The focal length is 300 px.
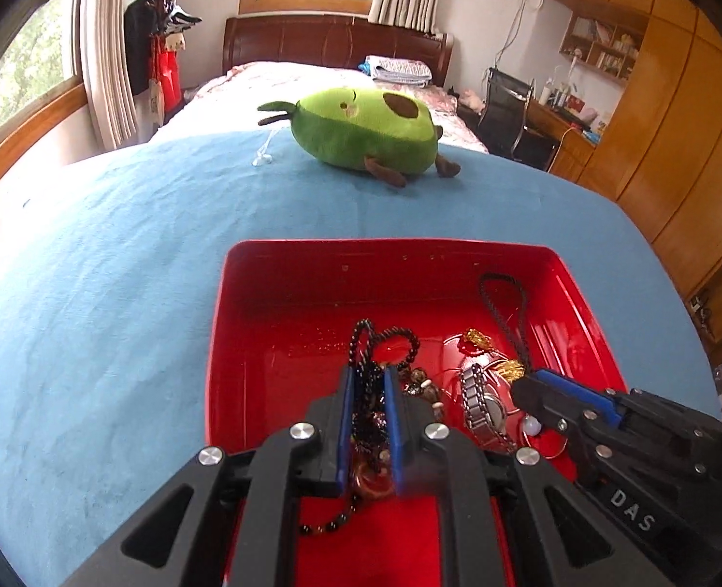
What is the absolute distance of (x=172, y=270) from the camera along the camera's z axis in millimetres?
225

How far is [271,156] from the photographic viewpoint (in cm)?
34.7

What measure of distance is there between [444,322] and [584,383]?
129mm

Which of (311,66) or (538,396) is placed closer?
(538,396)

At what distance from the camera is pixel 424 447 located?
74mm

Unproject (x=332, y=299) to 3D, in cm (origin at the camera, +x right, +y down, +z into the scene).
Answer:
(-2.0, 0.4, 21.6)

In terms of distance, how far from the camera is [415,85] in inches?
66.13

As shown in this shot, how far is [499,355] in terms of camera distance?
0.717 feet

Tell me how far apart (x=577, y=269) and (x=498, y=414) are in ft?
0.842

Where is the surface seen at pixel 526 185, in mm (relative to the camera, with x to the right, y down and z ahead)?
(274, -184, 420)

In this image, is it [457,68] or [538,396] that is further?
[457,68]

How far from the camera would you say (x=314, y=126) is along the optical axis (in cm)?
29.3

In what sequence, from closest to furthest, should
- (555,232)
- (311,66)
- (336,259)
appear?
(336,259) → (555,232) → (311,66)

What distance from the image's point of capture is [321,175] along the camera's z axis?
1.090 feet

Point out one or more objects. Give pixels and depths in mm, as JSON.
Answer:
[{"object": "watch", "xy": [483, 402], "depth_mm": 178}, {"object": "red tray", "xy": [280, 295], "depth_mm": 201}, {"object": "green plush", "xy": [367, 131], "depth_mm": 291}]

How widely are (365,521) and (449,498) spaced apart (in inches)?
4.81

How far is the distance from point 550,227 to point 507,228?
9.6 cm

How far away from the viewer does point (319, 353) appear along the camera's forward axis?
20.2cm
